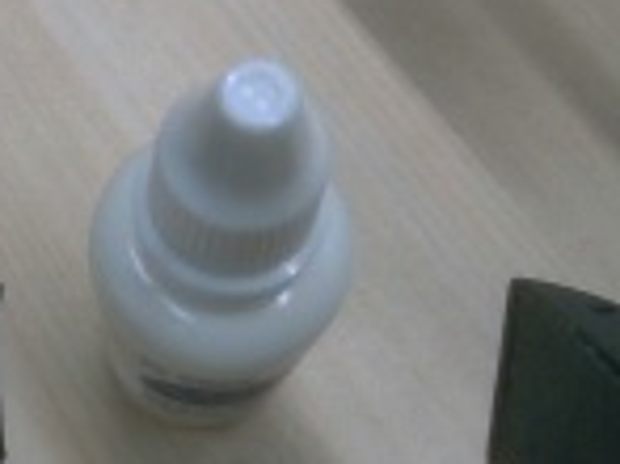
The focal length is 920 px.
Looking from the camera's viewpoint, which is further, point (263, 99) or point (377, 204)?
point (377, 204)

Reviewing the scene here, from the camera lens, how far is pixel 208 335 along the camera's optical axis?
0.329ft

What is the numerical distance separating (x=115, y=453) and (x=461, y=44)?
9.7 cm

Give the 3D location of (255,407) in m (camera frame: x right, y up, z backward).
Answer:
(-0.009, -0.028, -0.147)

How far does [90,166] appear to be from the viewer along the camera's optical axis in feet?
0.52

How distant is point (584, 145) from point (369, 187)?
0.04 m

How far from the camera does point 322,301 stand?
0.341 feet

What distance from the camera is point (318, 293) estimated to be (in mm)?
103

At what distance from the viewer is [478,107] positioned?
0.570 feet

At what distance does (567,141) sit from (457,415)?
5.5 centimetres

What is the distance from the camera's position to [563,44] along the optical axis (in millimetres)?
181

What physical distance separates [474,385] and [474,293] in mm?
16

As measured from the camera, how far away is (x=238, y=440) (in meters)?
0.15

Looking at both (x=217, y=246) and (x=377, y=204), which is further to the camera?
(x=377, y=204)

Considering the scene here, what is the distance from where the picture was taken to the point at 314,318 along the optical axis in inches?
4.09

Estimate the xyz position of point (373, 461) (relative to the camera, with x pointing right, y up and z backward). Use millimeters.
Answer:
(10, -37, -150)

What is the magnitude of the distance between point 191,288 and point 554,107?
102 millimetres

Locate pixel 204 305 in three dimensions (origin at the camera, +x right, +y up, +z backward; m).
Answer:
(-0.012, -0.008, -0.098)

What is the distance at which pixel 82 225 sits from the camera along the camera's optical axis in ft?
0.50

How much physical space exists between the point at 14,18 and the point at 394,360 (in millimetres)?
91
